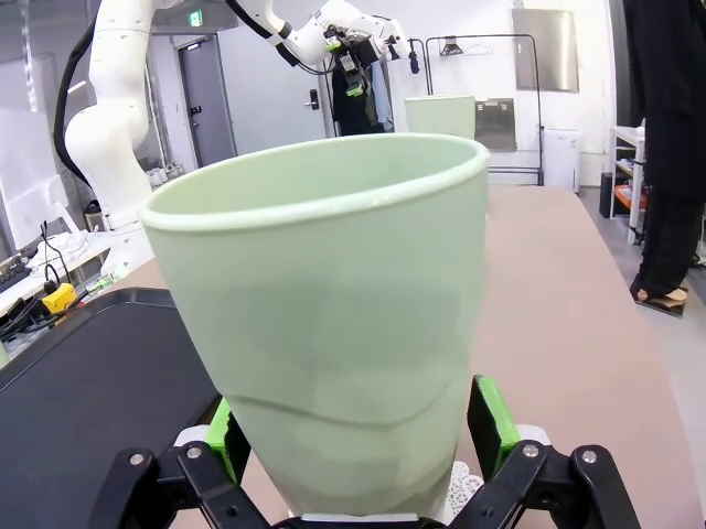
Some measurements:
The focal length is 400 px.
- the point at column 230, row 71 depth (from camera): 378.5cm
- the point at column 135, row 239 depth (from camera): 65.8cm
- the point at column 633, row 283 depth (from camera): 177.0cm
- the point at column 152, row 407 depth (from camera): 23.8cm
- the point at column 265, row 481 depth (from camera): 18.8cm
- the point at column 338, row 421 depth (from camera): 7.4cm
